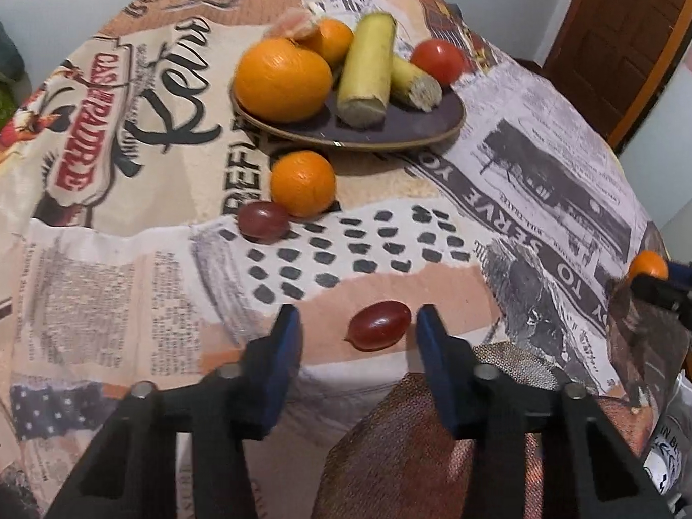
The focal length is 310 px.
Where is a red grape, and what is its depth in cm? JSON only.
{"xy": [380, 325], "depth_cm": 12.5}
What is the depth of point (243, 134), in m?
0.199
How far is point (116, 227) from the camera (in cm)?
15.0
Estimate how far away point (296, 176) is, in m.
0.156
